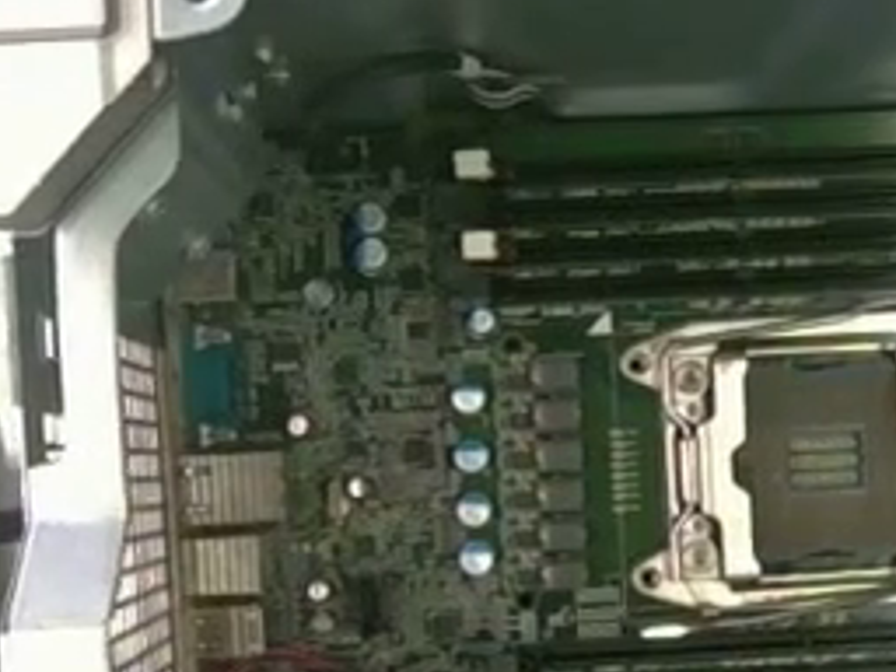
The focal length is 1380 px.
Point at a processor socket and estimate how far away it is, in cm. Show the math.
Location: (820, 442)
Endpoints: (815, 318), (829, 595)
Apparent size = sqrt((829 - 815)^2 + (595 - 318)^2) = 277 px
Physical size: about 7.2 cm
Distance = focal length * physical size / apparent size = 1380 * 7.2 / 277 = 35.9 cm
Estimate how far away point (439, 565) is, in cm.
35.7
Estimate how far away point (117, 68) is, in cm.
20.7
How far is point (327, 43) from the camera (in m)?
0.27
